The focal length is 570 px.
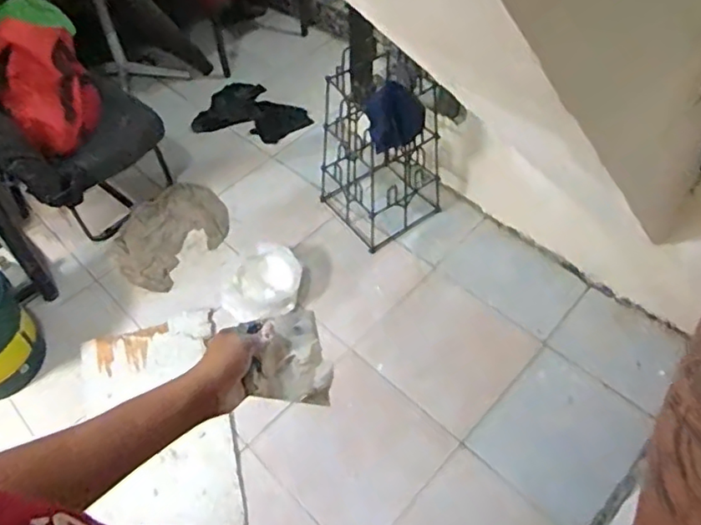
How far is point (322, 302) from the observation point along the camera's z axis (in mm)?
1841

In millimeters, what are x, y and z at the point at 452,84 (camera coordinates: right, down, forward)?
(104, -182, 585)

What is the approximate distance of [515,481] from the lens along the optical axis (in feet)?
4.692

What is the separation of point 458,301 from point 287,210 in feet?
2.213

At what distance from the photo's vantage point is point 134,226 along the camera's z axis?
201.8 cm

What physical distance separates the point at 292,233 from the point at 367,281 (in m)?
0.336

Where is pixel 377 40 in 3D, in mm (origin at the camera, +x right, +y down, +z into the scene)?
(78, -647, 1643)

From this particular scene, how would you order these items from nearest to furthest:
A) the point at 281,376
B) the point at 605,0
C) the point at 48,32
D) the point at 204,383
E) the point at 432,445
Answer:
the point at 605,0, the point at 204,383, the point at 281,376, the point at 432,445, the point at 48,32

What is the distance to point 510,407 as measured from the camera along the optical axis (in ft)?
5.241

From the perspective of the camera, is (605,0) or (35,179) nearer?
(605,0)

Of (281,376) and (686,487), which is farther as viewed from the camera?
(281,376)

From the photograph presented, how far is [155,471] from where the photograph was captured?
1508 mm

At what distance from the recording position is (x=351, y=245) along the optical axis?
1.909 m

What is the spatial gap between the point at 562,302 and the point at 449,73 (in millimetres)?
1360

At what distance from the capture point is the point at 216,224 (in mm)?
2019

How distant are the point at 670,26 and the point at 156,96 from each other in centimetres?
234.3

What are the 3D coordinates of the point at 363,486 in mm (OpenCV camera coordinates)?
(30, 540, 1433)

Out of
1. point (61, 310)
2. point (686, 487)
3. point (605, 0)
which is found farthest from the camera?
point (61, 310)

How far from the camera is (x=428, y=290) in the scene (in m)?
1.841

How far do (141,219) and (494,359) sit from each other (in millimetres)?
1291

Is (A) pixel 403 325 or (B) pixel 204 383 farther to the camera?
(A) pixel 403 325

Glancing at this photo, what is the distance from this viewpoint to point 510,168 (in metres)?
1.900

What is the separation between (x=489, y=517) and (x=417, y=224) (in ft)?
3.047
